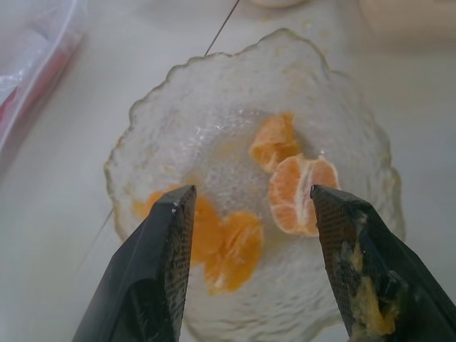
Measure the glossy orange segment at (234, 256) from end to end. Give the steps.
Real size ≈ 5.9 cm
Edges: (220, 294), (251, 213)
Size in the image = sqrt((251 - 220)^2 + (294 - 213)^2) = 87 px
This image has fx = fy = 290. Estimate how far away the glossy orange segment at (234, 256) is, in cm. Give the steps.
Depth = focal length * real size / size in the image = 290 * 5.9 / 87 = 19.7 cm
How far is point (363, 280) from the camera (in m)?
0.07
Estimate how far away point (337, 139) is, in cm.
21.0
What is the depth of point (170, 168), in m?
0.24
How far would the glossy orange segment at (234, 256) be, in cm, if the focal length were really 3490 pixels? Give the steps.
Depth = focal length * real size / size in the image = 3490 * 5.9 / 87 = 236.7 cm
